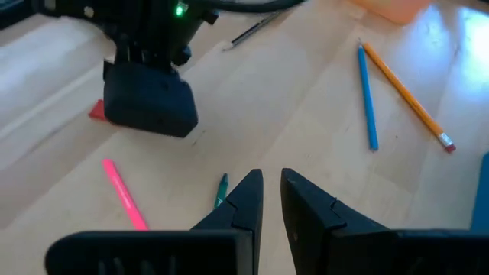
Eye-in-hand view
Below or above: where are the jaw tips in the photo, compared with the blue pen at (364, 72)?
below
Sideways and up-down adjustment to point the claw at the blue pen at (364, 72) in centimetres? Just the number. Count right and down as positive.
+14.2, -2.8
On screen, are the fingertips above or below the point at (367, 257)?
above
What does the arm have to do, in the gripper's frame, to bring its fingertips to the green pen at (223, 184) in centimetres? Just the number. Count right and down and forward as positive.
-3.2, +6.2, +10.6
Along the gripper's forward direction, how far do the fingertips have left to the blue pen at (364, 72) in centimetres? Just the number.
23.5
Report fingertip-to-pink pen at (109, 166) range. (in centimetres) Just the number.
18.4
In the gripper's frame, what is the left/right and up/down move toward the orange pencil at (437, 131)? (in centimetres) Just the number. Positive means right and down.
+20.4, +2.9
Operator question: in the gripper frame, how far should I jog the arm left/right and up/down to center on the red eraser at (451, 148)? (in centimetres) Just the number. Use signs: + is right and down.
+21.2, +4.4
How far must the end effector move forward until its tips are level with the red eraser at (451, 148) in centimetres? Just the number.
15.2
